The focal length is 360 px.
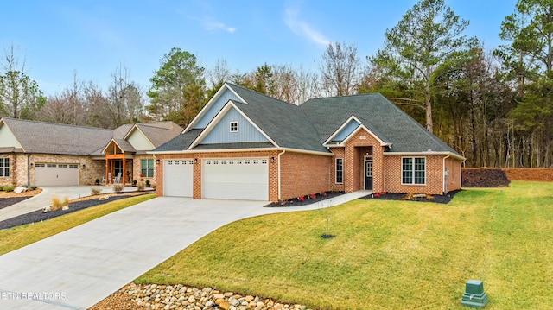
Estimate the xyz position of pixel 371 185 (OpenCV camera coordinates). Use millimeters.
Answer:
(5346, 1709, 20516)

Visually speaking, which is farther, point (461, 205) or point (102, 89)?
point (102, 89)

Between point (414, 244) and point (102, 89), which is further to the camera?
point (102, 89)

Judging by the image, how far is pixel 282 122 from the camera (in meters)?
19.8

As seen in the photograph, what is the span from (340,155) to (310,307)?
1390 cm

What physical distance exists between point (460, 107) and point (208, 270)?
3393 cm

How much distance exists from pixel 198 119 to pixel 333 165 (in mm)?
8539

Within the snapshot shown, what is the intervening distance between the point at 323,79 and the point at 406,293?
3349 cm

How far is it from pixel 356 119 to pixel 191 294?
14.0 meters

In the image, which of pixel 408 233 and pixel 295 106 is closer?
pixel 408 233

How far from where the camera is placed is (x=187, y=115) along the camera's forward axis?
130 ft

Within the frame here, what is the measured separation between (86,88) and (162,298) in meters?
49.3

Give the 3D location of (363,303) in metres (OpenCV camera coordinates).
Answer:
(1.64, 2.81, 6.88)

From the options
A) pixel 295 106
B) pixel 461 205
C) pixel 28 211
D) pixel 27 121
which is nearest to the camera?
pixel 461 205

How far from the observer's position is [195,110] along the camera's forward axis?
130 feet

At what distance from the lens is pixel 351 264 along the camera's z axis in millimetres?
8445

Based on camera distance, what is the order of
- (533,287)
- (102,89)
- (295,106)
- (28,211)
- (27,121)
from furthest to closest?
1. (102,89)
2. (27,121)
3. (295,106)
4. (28,211)
5. (533,287)

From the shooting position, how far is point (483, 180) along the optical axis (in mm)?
27344

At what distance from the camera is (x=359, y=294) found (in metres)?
7.21

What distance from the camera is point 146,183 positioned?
27547 mm

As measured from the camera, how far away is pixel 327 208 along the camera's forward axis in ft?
46.3

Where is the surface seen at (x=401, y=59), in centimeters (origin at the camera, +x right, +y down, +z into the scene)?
(1077, -828, 3133)

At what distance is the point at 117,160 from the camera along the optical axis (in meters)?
31.4
